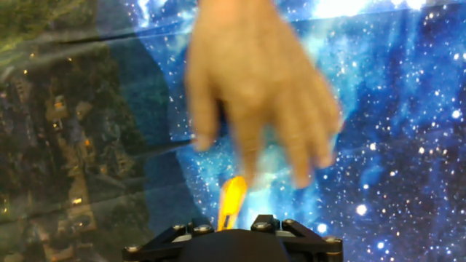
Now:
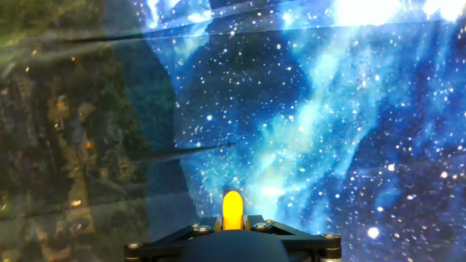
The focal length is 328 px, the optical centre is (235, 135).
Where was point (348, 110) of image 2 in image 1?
[330, 96]
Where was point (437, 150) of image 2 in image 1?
[414, 127]
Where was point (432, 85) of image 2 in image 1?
[404, 68]
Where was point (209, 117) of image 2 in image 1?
hidden
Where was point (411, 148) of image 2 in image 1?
[389, 127]
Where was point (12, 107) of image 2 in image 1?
[10, 109]
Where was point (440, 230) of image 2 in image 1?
[422, 203]
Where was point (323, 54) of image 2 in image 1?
[304, 45]
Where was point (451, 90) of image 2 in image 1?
[422, 72]
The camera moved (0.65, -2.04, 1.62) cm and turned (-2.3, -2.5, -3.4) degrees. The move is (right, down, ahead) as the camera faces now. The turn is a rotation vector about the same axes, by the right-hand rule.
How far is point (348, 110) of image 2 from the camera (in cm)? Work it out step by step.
In image 1: (330, 96)
Lens distortion: small
Corrected for the turn = (330, 96) rotated by (2.3, 2.5, 3.4) degrees = (349, 88)
Disparity in y = 88 - 110 = -22 px
Pixels from centre = 88 - 135 = -47 px
Depth = (focal length * move down - pixels from centre * move ahead) / disparity = (328 * (-2.04) - (-47) * 1.62) / (-22) = (-669.12 - (-76.14)) / (-22) = -592.98 / (-22) = 27.0 cm
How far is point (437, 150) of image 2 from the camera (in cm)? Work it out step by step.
In image 1: (414, 127)
Lens distortion: small
Corrected for the turn = (414, 127) rotated by (2.3, 2.5, 3.4) degrees = (434, 125)
Disparity in y = 125 - 150 = -25 px
Pixels from centre = 125 - 135 = -10 px
Depth = (focal length * move down - pixels from centre * move ahead) / disparity = (328 * (-2.04) - (-10) * 1.62) / (-25) = (-669.12 - (-16.2)) / (-25) = -652.92 / (-25) = 26.1 cm
